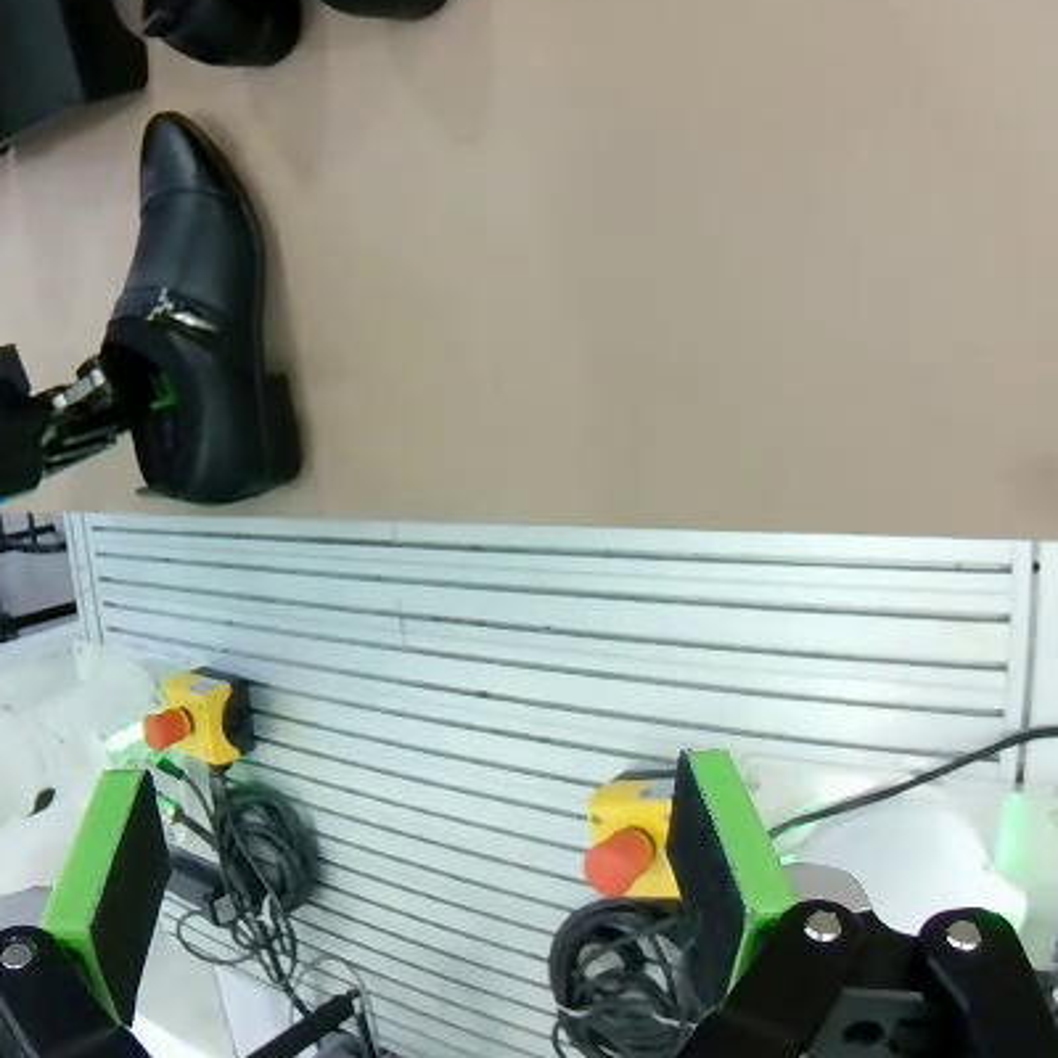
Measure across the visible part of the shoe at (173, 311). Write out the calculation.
Actual size: about 10.1 cm
Edge pixels: (109, 324), (262, 295)
Apparent size = sqrt((262 - 109)^2 + (324 - 295)^2) = 156 px
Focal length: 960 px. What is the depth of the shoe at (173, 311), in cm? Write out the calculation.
Distance from the camera = focal length * actual size / apparent size = 960 * 10.1 / 156 = 62.2 cm
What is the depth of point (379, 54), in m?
0.530
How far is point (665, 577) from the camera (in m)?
0.633
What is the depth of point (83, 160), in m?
0.733
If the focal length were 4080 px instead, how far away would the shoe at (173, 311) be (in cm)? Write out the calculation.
Distance from the camera = focal length * actual size / apparent size = 4080 * 10.1 / 156 = 264.2 cm
